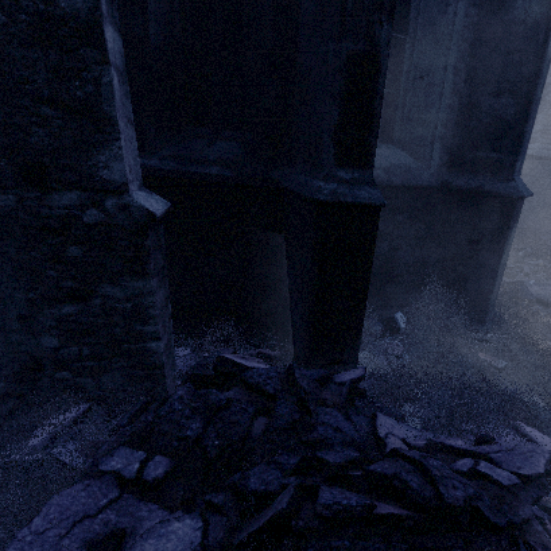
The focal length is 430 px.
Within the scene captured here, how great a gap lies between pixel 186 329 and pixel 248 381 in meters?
2.06

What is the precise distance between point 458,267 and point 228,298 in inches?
143

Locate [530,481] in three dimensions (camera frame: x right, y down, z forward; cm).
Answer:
(204, 165, 309)

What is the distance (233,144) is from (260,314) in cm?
220

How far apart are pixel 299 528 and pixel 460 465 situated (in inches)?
59.3

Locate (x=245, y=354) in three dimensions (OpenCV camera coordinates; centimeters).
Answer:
(-34, 99, 522)

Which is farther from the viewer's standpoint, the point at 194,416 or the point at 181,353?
the point at 181,353

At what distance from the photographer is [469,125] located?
246 inches

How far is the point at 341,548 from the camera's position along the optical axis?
2.32 m

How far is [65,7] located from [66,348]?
2.61 m

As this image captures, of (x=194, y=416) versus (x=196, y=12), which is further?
(x=196, y=12)

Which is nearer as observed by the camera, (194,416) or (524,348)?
(194,416)

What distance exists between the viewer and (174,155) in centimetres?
581

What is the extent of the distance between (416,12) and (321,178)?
338 centimetres

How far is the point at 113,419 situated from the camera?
12.7 feet

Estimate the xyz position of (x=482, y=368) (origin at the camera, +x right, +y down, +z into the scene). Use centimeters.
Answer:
(270, 121, 526)

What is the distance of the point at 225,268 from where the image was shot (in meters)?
5.56

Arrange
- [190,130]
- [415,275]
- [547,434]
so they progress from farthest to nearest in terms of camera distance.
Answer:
[415,275]
[190,130]
[547,434]

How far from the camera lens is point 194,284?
18.7 feet

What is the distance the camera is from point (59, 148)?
3.56 meters

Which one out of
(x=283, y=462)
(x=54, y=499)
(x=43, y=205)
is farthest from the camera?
(x=43, y=205)

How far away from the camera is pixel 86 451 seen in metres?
3.51

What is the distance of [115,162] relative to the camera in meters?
3.63
